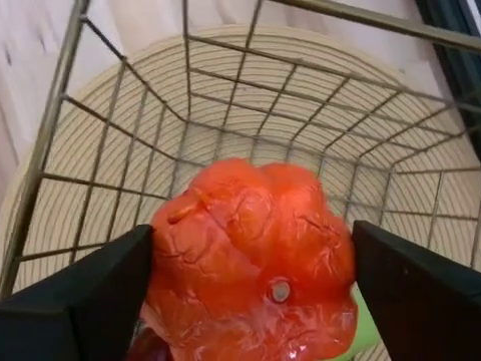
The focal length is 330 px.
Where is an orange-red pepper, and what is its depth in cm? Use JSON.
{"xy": [250, 301], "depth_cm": 9.1}
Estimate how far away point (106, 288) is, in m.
0.070
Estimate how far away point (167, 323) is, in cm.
9.4
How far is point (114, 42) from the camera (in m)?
0.246
